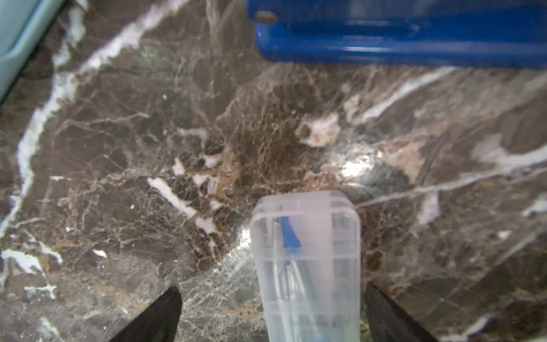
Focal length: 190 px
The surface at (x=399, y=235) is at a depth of 8.6 cm.
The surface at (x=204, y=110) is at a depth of 7.9 cm.
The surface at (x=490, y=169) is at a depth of 7.4 cm.
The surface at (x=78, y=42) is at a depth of 7.7 cm.
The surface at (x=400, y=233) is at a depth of 8.5 cm.
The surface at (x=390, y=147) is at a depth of 7.6 cm.
